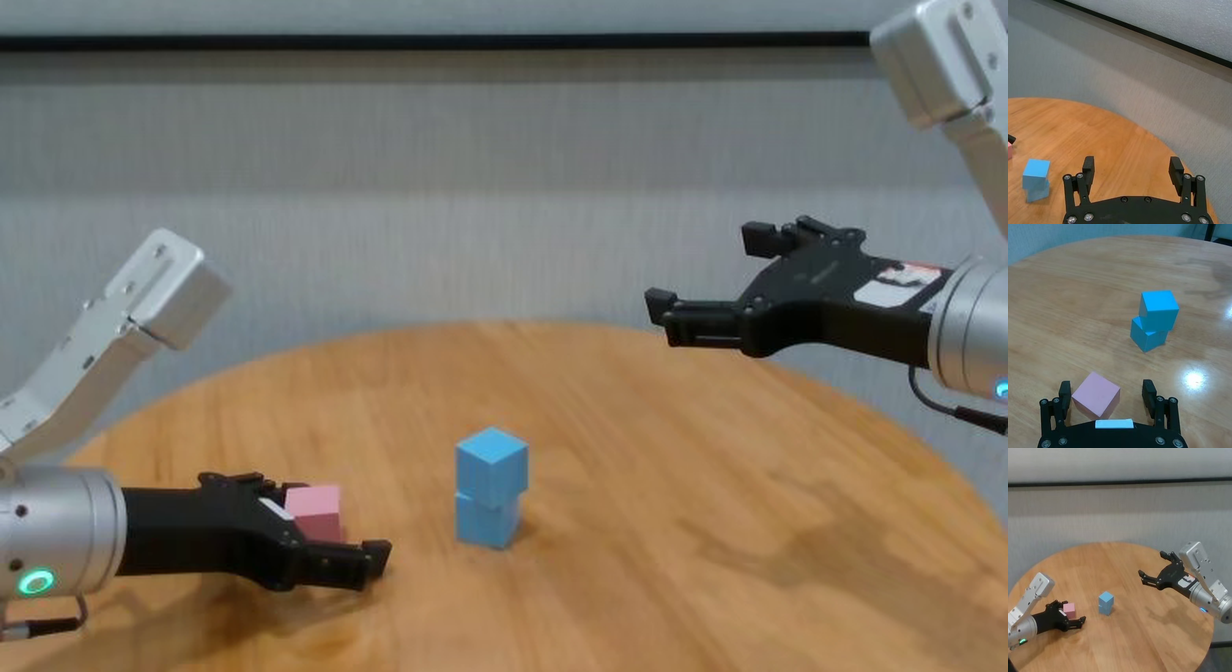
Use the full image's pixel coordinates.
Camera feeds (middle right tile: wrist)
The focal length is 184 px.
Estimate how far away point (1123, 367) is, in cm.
20.3
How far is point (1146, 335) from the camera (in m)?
0.195
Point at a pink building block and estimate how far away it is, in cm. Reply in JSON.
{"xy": [1095, 395], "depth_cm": 15.2}
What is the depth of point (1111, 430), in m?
0.101
